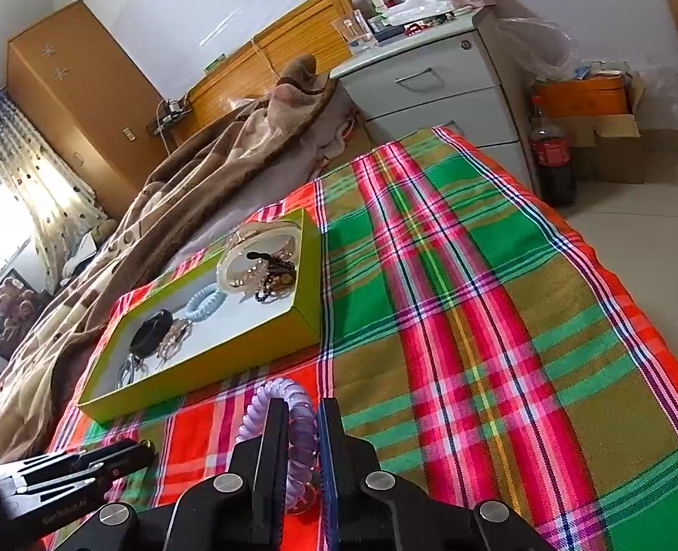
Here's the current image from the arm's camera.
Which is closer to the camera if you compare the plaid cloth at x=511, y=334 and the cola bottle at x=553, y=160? the plaid cloth
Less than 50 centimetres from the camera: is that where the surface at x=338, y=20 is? no
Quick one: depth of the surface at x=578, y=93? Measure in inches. 29.5 inches
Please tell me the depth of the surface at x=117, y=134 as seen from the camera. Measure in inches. 69.5 inches
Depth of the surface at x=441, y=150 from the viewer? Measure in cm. 35.1 centimetres
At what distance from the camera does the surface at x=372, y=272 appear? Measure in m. 0.262 metres
